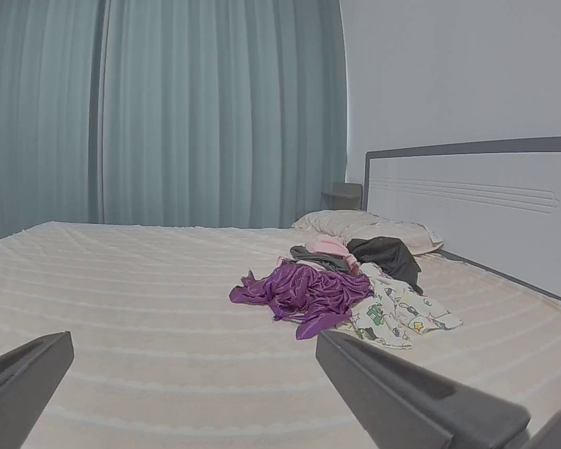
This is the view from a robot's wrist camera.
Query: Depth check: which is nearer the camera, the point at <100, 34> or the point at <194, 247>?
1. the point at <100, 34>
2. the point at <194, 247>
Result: 2
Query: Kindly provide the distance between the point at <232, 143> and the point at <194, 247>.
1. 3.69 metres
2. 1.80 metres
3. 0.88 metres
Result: 3
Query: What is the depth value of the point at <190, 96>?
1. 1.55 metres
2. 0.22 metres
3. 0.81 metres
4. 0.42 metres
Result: 1
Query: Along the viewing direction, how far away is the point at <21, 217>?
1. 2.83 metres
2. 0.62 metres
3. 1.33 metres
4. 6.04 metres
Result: 3
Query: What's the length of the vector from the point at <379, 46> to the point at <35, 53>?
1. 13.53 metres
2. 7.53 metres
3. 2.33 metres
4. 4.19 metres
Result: 3
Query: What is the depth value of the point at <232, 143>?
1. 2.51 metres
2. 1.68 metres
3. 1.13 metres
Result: 2
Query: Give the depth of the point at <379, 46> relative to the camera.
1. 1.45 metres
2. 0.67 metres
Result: 1
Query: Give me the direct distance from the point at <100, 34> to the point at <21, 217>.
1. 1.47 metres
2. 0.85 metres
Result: 1
